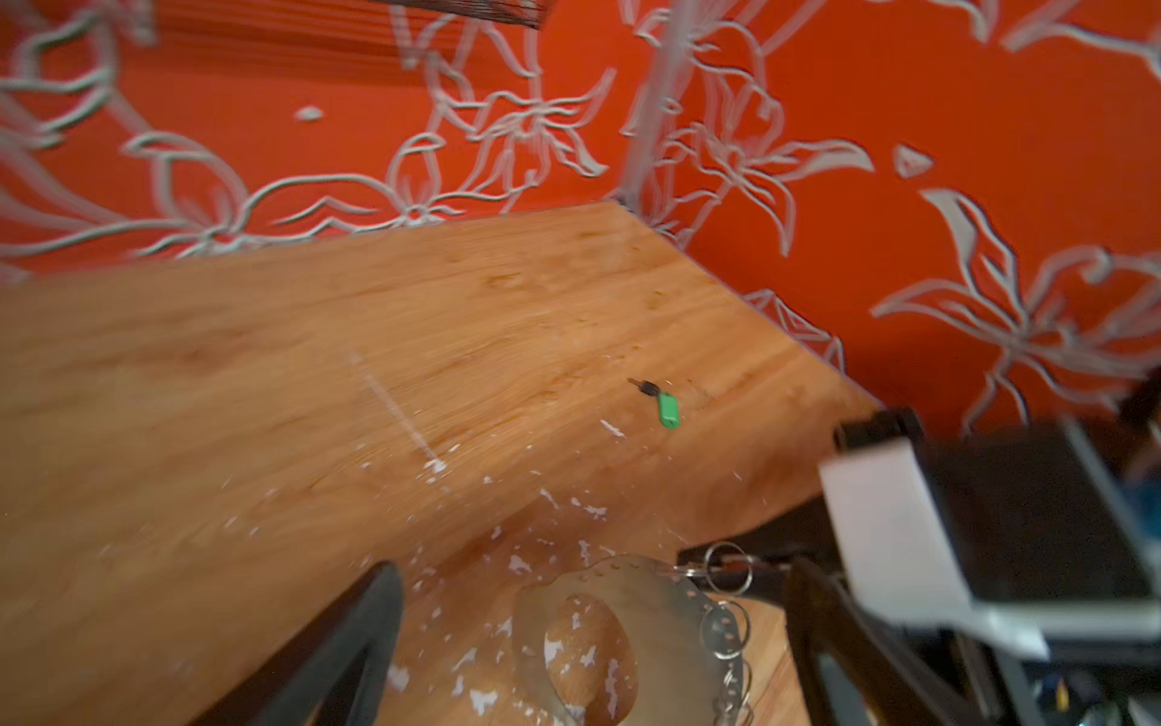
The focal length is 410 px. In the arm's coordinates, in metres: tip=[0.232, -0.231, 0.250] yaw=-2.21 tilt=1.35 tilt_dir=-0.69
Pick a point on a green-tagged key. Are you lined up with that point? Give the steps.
Green-tagged key: at (667, 409)
Spot straight below the gripper: below the picture
Error right in the picture ≈ 0.145 m
Error up in the picture ≈ 0.276 m
Picture right, in the arm's axes = (cos(yaw), sin(yaw)) = (cos(-2.21), sin(-2.21)) = (-0.597, -0.803)
Picture up, in the arm's axes = (-sin(yaw), cos(yaw)) = (0.803, -0.597)
Move = error right * picture right + error up * picture up = 0.145 * (-0.597, -0.803) + 0.276 * (0.803, -0.597) = (0.135, -0.281) m
New position = tip + move = (0.232, -0.231) + (0.135, -0.281) = (0.367, -0.512) m
Length of the move = sqrt(0.135^2 + (-0.281)^2) = 0.312 m
Lined up (within 0.02 m)? 0.312 >= 0.02, so no
